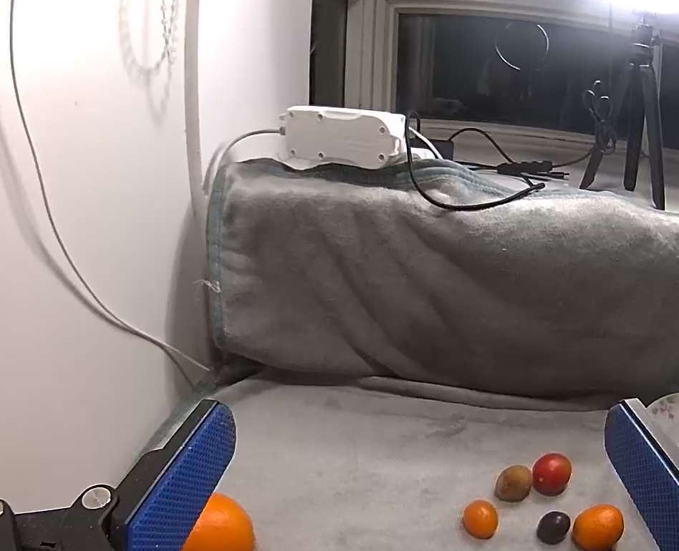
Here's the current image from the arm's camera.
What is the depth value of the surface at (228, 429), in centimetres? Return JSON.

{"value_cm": 11.2}

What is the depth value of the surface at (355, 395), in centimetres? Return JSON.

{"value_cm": 42.5}

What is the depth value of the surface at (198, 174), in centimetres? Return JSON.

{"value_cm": 42.0}

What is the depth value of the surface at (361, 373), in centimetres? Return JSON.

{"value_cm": 43.5}

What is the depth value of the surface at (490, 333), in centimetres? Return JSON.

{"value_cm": 36.8}

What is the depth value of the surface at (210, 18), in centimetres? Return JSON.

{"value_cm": 37.7}

